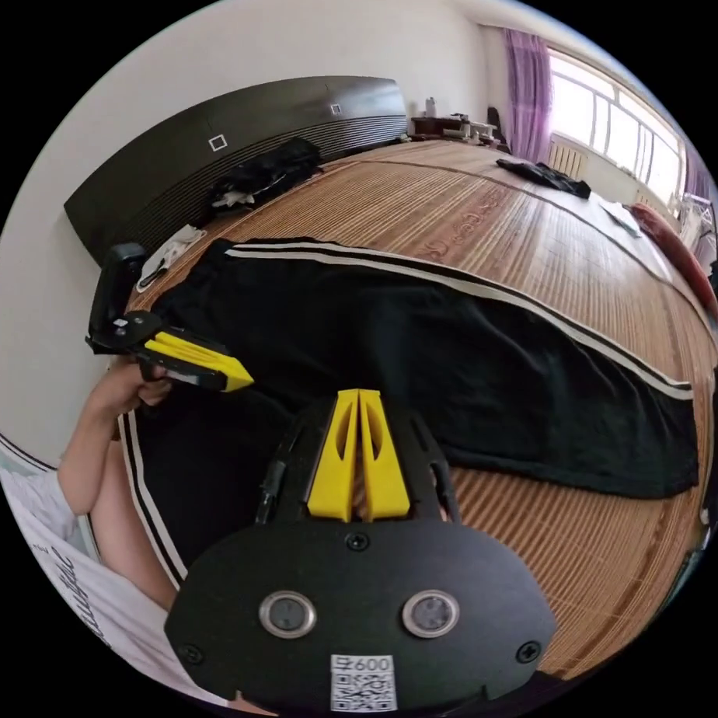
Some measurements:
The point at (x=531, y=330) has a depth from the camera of 8.7 in.
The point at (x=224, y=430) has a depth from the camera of 7.8 in.
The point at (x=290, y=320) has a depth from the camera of 11.4 in.
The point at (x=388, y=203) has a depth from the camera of 17.2 in.
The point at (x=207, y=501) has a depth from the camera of 6.4 in.
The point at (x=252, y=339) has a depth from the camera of 11.0 in.
